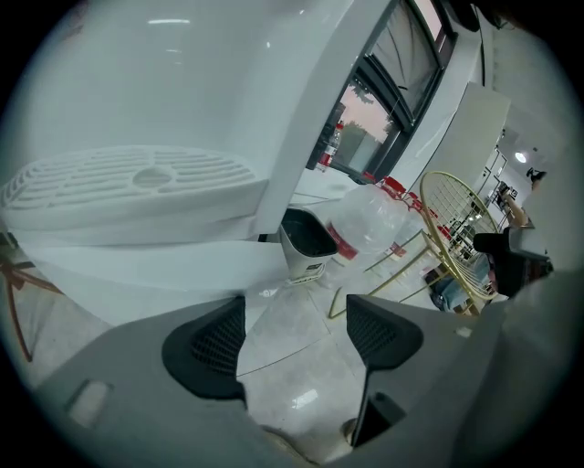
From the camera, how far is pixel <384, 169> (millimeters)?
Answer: 1177 mm
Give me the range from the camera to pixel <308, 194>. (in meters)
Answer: 0.582 m
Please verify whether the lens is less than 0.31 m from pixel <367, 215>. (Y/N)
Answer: N
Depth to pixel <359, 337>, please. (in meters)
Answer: 0.070 m
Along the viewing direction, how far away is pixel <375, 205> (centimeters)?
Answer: 41.6 cm
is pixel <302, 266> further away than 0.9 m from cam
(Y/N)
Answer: N
